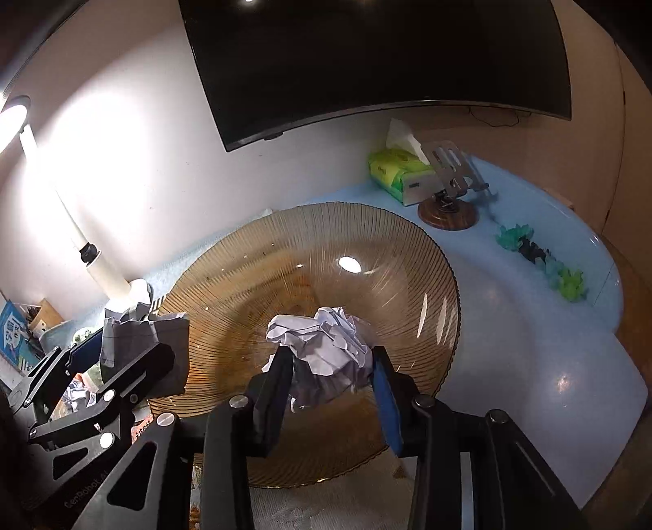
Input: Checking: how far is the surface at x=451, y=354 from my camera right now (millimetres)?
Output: 122 millimetres.
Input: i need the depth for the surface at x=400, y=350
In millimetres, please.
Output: 183 millimetres.
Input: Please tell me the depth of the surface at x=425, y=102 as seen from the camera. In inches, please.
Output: 11.1 inches.
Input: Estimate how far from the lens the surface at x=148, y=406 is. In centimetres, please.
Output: 21.4 centimetres.
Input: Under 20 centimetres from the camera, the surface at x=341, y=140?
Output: Nope.
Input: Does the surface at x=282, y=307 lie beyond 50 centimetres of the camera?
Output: Nope.
